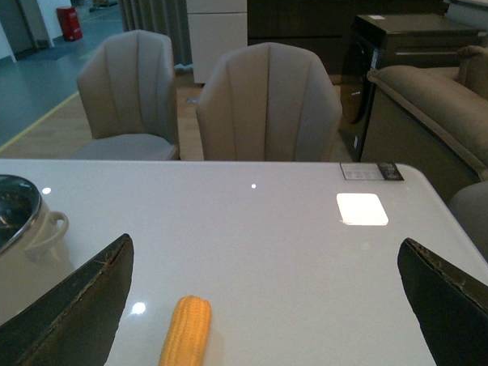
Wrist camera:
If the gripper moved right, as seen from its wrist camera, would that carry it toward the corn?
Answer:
No
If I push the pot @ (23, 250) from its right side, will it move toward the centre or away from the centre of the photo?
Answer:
Away from the centre
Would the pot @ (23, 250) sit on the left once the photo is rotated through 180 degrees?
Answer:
No
